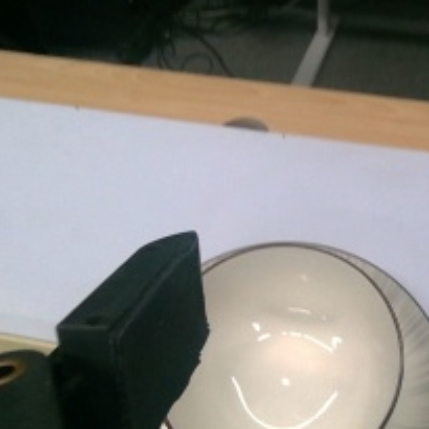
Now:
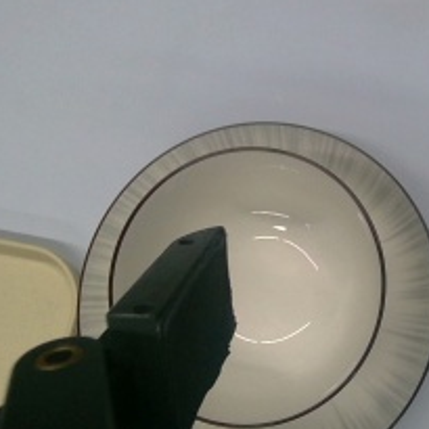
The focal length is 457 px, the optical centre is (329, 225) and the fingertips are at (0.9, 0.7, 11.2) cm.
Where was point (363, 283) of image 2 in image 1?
[380, 367]
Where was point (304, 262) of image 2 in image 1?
[324, 356]
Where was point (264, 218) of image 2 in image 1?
[288, 315]
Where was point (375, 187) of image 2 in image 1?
[385, 289]
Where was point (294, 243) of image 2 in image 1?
[314, 339]
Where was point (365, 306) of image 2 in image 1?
[382, 386]
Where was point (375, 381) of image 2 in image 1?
out of view
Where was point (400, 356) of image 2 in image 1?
out of view
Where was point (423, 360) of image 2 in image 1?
out of view
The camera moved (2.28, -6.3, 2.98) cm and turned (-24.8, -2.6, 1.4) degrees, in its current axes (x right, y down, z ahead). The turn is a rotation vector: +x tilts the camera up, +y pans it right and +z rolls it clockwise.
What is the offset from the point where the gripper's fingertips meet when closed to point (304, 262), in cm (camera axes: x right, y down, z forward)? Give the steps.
In image 1: (324, 356)
Lens distortion: small
Without the rotation = (324, 356) rotated by (24.8, 2.6, -1.4) degrees = (346, 154)
Shift in y = 154 - 262 = -108 px
Pixels from centre = 154 - 225 = -71 px
Depth = (focal length * move down - pixels from centre * move ahead) / shift = (457 * (-6.3) - (-71) * 2.98) / (-108) = (-2879.1 - (-211.58)) / (-108) = -2667.52 / (-108) = 24.7 cm
Right of the camera = (x - centre x) * depth / focal length = (304 - 329) * 24.7 / 457 = -1.4 cm
Down from the camera = (y - centre y) * depth / focal length = (262 - 225) * 24.7 / 457 = 2.0 cm
From the fingertips = (right, down, depth) - fingertips = (-1.4, 2.0, 24.7) - (0.9, 0.7, 11.2) = (-2.3, 1.3, 13.5) cm
Between the fingers? no
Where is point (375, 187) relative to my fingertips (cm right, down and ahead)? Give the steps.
In image 1: (385, 289)
Lens distortion: small
Without the rotation = (385, 289) rotated by (24.8, 2.6, -1.4) degrees = (408, 85)
Shift in y = 85 - 187 = -102 px
Pixels from centre = 85 - 225 = -140 px
Depth = (focal length * move down - pixels from centre * move ahead) / shift = (457 * (-6.3) - (-140) * 2.98) / (-102) = (-2879.1 - (-417.2)) / (-102) = -2461.9 / (-102) = 24.1 cm
Right of the camera = (x - centre x) * depth / focal length = (375 - 329) * 24.1 / 457 = 2.4 cm
Down from the camera = (y - centre y) * depth / focal length = (187 - 225) * 24.1 / 457 = -2.0 cm
From the fingertips = (right, down, depth) - fingertips = (2.4, -2.0, 24.1) - (0.9, 0.7, 11.2) = (1.5, -2.7, 12.9) cm
Between the fingers? no
